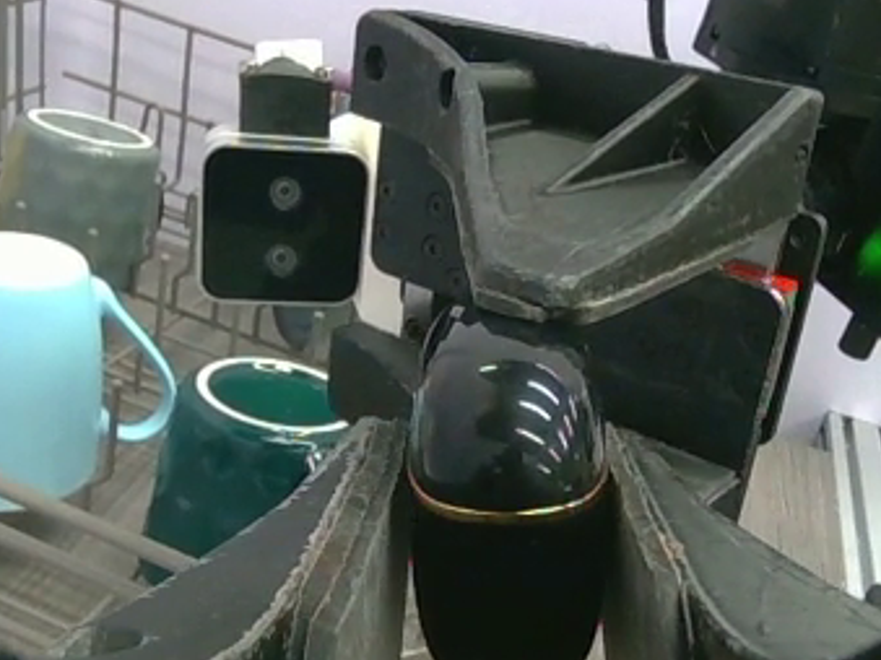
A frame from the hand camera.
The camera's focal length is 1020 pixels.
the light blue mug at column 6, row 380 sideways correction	0.211 m to the left
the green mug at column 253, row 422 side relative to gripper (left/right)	left
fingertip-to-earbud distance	0.037 m
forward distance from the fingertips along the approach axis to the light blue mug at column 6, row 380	0.172 m
